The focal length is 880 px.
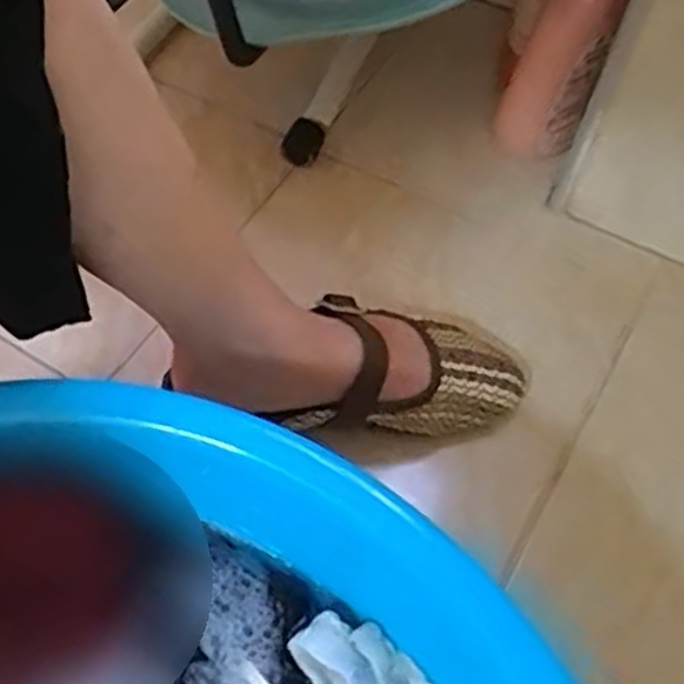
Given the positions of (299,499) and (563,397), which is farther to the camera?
(563,397)

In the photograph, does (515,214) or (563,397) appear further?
(515,214)

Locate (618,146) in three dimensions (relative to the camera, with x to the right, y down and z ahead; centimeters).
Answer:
(20.7, -14.9, 68.8)

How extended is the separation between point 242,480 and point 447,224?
14.47 inches

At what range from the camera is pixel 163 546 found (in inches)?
17.24

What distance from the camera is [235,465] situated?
424 millimetres

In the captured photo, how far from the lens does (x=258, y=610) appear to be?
1.419 ft

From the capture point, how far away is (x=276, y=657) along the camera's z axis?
422 millimetres

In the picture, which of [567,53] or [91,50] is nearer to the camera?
[91,50]

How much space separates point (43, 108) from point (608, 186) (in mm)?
488

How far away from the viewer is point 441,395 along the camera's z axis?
1.960ft

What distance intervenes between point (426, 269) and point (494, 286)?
0.174 feet

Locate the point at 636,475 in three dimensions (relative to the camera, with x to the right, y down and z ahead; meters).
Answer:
(0.196, 0.089, 0.625)

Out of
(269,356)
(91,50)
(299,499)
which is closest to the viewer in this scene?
(91,50)

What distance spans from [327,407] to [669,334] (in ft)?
0.915

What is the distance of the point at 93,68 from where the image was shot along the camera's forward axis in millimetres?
370

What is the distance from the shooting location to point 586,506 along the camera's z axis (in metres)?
0.610

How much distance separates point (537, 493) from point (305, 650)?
24.7cm

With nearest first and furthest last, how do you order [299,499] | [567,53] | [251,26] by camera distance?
[299,499] → [251,26] → [567,53]

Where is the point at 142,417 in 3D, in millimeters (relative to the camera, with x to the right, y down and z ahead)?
(-98, 37, 425)

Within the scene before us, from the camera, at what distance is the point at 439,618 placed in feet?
1.304

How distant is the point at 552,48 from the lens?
71.0 centimetres
